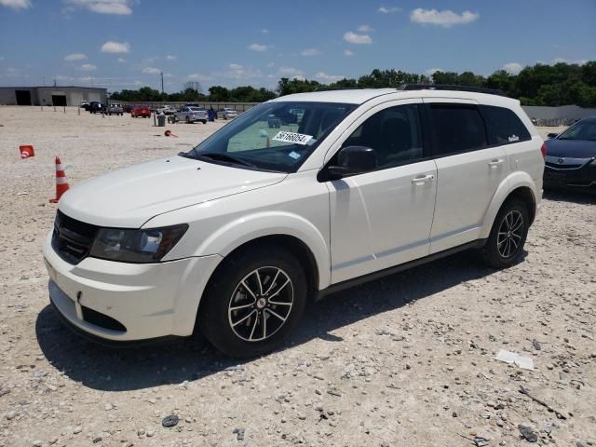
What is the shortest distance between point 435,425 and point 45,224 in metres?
5.99

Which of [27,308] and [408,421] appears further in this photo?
[27,308]

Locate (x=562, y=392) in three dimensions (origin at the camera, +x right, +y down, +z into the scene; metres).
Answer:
(1.75, 1.12, 3.18)

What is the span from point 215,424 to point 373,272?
6.03 feet

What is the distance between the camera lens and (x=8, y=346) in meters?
3.61

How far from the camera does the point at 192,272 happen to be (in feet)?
9.85

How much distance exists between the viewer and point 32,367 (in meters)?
3.35

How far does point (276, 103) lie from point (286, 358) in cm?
243

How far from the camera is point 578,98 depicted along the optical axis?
73125mm

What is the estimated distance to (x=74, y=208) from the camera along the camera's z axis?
3324mm

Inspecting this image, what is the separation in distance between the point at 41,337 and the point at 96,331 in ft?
3.29

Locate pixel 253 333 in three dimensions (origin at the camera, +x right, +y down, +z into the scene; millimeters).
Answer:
(-317, 791, 3436)

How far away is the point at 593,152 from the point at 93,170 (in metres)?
10.8

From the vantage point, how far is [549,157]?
9461mm

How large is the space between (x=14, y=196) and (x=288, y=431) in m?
7.68

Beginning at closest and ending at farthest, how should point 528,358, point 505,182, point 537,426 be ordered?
point 537,426 < point 528,358 < point 505,182

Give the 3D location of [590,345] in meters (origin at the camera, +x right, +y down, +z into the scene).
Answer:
(2.33, 0.97, 3.81)

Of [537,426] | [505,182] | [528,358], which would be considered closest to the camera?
[537,426]

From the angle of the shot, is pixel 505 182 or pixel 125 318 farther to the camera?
pixel 505 182

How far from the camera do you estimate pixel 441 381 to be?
328 centimetres

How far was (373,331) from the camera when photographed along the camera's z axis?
3963mm

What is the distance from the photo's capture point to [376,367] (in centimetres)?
344

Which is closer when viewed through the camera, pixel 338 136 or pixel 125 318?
pixel 125 318
